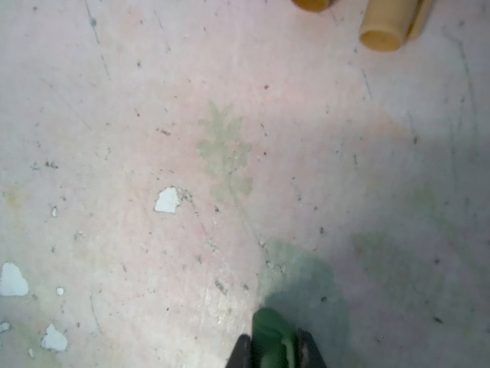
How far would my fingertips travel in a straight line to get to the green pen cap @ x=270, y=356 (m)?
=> Around 0.004 m to the green pen cap @ x=270, y=356.
